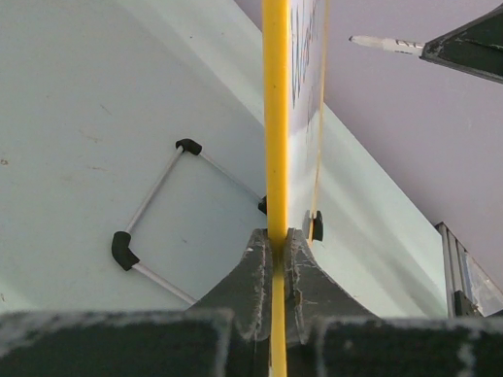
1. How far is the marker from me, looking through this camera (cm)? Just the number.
35.9
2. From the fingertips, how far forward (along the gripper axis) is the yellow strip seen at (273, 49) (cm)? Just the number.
1.4
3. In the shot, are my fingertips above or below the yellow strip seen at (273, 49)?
below
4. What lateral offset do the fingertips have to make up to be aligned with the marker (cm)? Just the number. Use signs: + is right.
10.2
